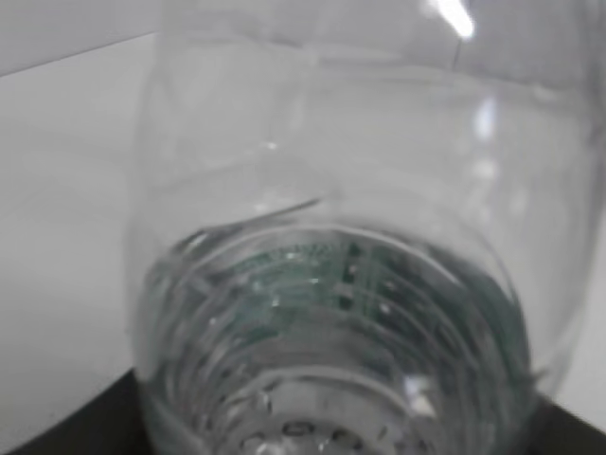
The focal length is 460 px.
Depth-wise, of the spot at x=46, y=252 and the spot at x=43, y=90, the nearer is the spot at x=46, y=252.
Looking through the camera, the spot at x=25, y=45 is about three hundred fifty-six millimetres away.
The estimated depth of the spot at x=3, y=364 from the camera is one hundred sixty-two millimetres.
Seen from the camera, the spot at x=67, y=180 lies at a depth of two hundred sixty-one millimetres.
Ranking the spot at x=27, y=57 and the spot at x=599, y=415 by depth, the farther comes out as the spot at x=27, y=57.
